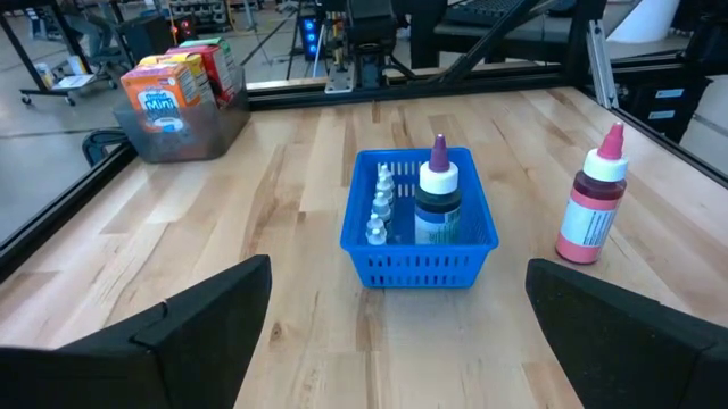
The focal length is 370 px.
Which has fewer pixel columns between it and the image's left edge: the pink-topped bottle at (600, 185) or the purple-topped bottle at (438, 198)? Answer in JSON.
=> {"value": "the purple-topped bottle"}
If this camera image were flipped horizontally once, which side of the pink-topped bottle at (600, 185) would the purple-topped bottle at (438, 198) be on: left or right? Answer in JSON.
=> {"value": "right"}
